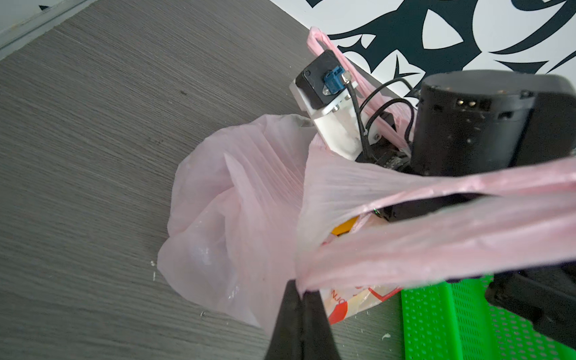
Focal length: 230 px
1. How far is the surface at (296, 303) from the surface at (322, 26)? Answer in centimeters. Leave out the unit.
61.4
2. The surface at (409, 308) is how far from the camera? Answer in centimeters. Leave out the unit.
31.1
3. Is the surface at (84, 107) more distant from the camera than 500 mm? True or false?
false
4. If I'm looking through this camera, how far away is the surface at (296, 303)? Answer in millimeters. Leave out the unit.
79
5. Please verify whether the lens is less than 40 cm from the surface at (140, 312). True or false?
true
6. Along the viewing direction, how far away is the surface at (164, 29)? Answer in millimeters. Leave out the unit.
337
